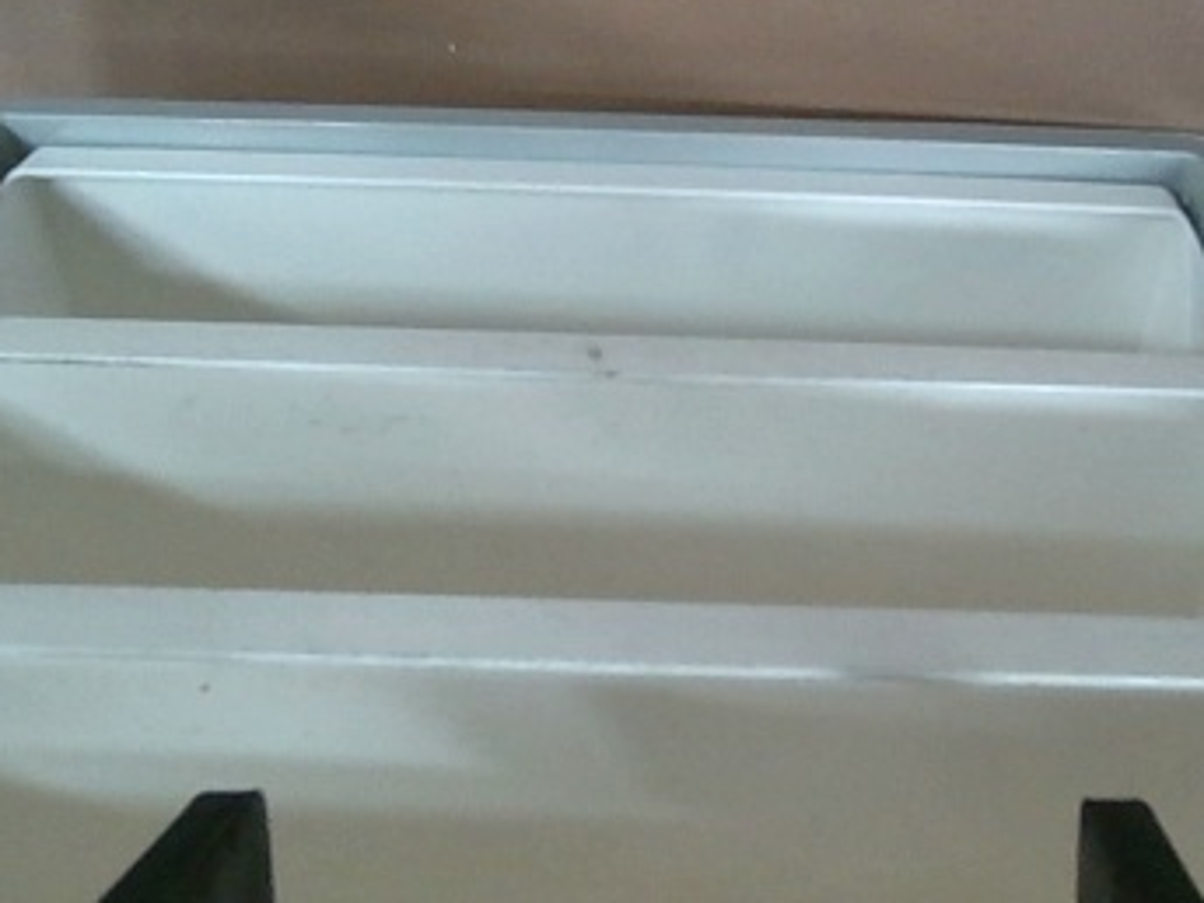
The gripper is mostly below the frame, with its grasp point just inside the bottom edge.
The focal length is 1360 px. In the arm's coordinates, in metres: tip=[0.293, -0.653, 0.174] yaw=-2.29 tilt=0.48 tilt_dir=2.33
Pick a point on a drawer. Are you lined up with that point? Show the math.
Drawer: at (547, 712)
Going straight down, the gripper lands at: (697, 725)
Gap right in the image ≈ -0.020 m
Gap up in the image ≈ 0.002 m
Image right, in the arm's axes = (cos(yaw), sin(yaw)) = (cos(-2.29), sin(-2.29)) = (-0.659, -0.752)
Image up, in the arm's axes = (-sin(yaw), cos(yaw)) = (0.752, -0.659)
Move = gap right * image right + gap up * image up = -0.020 * (-0.659, -0.752) + 0.002 * (0.752, -0.659) = (0.015, 0.014) m
Goal = tip + move = (0.293, -0.653) + (0.015, 0.014) = (0.308, -0.639) m
Distance to move = sqrt(0.015^2 + 0.014^2) = 0.021 m
Lined up (within 0.02 m)? 0.021 >= 0.02, so no
